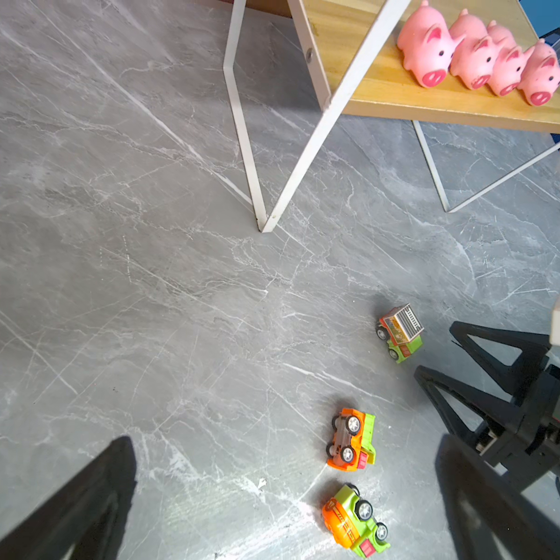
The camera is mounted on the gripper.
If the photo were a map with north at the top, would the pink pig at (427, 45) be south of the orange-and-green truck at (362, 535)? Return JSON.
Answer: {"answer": "no"}
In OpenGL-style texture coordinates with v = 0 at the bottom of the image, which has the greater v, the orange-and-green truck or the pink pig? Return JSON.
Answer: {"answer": "the pink pig"}
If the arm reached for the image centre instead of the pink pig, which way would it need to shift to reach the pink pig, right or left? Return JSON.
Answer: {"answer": "right"}
